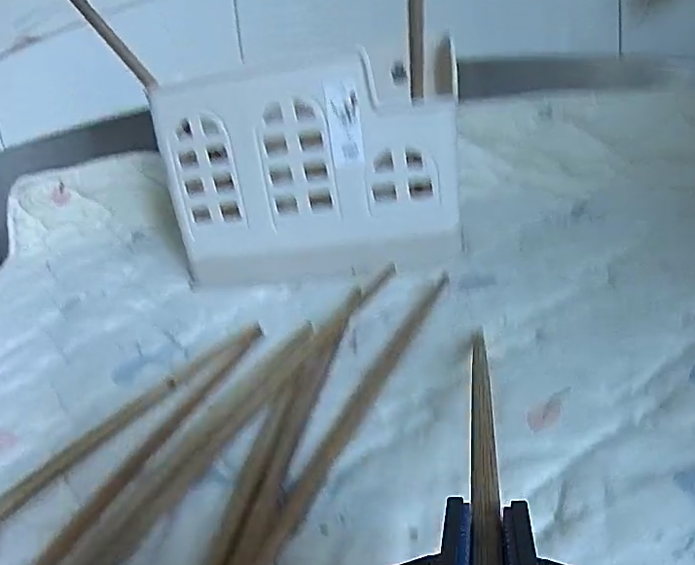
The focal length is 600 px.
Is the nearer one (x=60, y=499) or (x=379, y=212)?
(x=60, y=499)

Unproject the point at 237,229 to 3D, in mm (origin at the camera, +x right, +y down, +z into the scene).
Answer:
(-73, -36, 389)

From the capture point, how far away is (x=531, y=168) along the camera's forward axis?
0.469 metres

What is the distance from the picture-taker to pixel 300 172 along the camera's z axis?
1.189 feet

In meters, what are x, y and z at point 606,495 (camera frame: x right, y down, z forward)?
(0.090, 0.075, 0.187)

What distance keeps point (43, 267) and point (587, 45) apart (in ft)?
1.746

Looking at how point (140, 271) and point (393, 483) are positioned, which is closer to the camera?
point (393, 483)

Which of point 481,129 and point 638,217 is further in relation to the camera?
point 481,129

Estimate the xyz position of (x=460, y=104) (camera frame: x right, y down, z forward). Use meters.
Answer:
(0.087, -0.147, 0.470)

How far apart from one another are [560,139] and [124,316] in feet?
1.167

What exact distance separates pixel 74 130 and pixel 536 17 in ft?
1.512

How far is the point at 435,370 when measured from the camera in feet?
0.915

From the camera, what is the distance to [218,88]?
1.133 ft

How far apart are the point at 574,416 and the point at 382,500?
0.288 feet

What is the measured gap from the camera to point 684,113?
1.378ft

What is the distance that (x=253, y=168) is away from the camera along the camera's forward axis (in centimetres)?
36.7

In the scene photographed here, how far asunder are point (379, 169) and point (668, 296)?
0.185 meters

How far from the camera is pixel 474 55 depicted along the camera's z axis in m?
0.479

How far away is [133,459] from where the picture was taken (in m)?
0.259

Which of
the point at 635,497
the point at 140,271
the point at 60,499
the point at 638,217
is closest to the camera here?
the point at 635,497

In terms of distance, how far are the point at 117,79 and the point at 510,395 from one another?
508 mm

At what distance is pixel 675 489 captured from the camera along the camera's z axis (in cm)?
18.1

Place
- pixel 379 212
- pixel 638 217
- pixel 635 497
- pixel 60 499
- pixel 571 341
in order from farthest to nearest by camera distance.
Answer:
pixel 638 217 > pixel 379 212 > pixel 571 341 > pixel 60 499 > pixel 635 497
